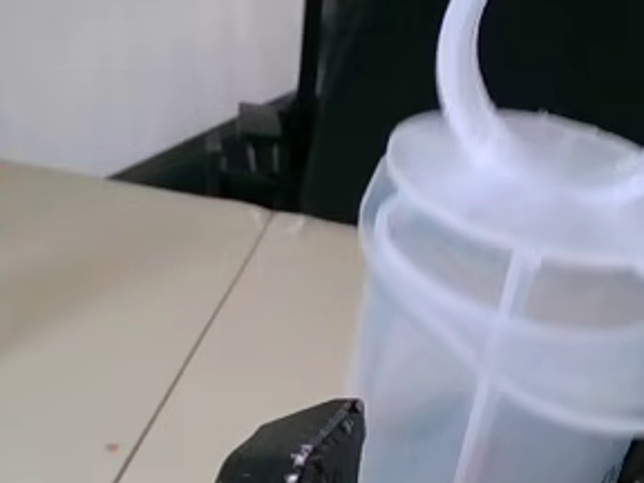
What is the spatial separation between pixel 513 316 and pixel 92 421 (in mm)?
379

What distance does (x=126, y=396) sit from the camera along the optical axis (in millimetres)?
471

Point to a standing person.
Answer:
[582, 54]

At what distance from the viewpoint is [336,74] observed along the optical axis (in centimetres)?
77.0

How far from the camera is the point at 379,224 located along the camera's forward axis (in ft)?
0.373

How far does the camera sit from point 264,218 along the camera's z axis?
0.730 metres

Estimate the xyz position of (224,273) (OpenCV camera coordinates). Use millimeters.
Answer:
(-65, 24, 624)

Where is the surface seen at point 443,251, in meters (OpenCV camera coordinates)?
(0.015, 0.001, 0.108)

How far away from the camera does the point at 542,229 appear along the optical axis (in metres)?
0.100

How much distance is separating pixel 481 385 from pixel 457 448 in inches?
0.42

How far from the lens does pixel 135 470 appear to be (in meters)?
0.417

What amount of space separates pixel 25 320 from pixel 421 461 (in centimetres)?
45.1

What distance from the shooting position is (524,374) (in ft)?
0.345

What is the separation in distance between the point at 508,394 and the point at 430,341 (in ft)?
0.040

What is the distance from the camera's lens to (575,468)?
11.3 centimetres
